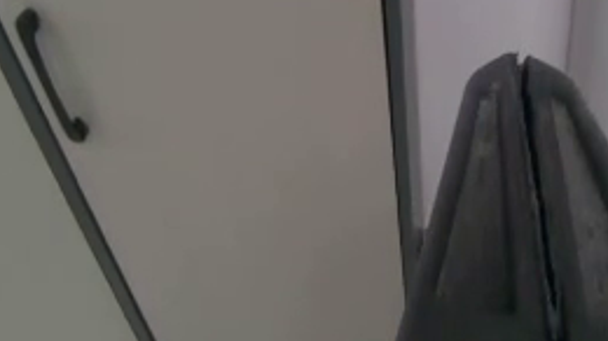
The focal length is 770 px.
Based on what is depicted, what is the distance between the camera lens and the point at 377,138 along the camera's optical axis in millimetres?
554

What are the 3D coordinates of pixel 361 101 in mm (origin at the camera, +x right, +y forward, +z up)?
(41, 531, 48)

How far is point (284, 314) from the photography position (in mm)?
720

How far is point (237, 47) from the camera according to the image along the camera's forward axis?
51.1 centimetres

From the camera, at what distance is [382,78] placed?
515mm

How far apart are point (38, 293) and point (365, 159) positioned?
1.062 feet

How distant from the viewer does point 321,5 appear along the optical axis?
0.482m

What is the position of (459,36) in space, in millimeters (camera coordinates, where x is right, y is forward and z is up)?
(168, 804, 145)

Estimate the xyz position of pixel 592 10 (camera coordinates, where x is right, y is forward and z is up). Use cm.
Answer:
(26.2, 65.6, 14.6)

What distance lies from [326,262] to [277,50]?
22.1cm

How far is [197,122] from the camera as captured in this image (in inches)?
22.03

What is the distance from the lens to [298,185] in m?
0.594

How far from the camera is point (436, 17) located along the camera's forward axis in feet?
2.599

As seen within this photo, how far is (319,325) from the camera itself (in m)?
0.729
